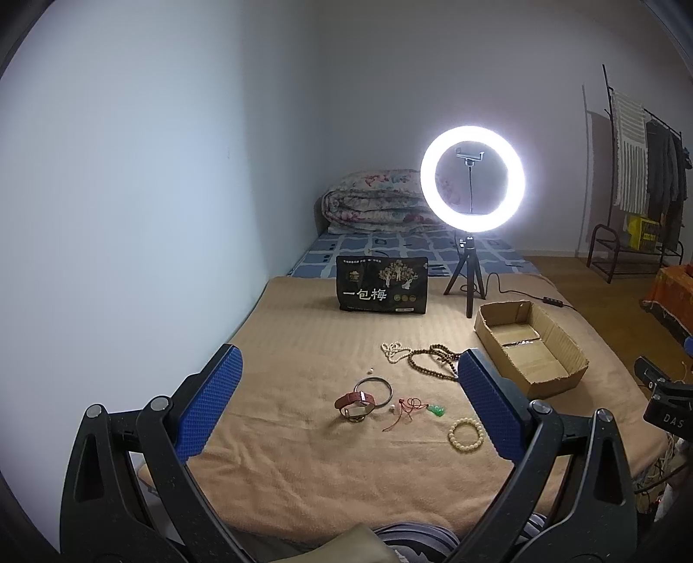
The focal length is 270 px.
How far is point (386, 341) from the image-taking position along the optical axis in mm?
577

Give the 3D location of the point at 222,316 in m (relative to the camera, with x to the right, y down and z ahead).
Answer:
(-0.308, 0.105, 0.603)

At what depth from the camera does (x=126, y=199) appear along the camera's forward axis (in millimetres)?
305

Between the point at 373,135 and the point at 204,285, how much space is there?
59.71 inches

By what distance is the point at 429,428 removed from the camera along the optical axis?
1.176 ft

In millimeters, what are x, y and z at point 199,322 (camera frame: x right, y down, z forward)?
(-323, 105, 510)

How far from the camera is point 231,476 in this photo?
28.4cm

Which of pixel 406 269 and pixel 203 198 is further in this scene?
pixel 406 269

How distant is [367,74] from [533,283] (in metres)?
1.602

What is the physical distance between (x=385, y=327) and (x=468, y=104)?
5.554 feet

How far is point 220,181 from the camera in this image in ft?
1.900

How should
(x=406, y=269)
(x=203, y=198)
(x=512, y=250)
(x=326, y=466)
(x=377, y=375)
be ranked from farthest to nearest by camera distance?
1. (x=512, y=250)
2. (x=406, y=269)
3. (x=203, y=198)
4. (x=377, y=375)
5. (x=326, y=466)

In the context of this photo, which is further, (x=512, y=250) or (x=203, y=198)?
(x=512, y=250)

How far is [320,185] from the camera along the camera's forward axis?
148.4cm

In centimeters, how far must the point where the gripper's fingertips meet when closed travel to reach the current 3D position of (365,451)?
30.7

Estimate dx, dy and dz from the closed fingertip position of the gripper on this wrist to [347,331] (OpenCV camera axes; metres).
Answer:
(-0.001, 0.103, 0.493)

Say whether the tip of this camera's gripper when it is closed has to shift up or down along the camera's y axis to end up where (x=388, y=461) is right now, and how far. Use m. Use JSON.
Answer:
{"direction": "down", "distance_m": 0.236}

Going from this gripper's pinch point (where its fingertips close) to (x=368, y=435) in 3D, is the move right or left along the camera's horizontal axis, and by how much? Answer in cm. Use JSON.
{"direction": "right", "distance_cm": 3.2}

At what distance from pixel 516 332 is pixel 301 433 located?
517 millimetres

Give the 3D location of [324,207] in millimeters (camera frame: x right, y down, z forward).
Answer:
(-122, -352, 1375)

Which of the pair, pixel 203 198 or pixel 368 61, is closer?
pixel 203 198

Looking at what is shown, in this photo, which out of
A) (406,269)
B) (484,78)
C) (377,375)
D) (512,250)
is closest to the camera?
(377,375)

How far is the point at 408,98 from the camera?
57.75 inches

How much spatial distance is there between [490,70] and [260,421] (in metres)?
2.242

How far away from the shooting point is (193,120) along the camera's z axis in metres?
0.438

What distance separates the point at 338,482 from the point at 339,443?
7.0 cm

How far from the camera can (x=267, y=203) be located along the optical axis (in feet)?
2.784
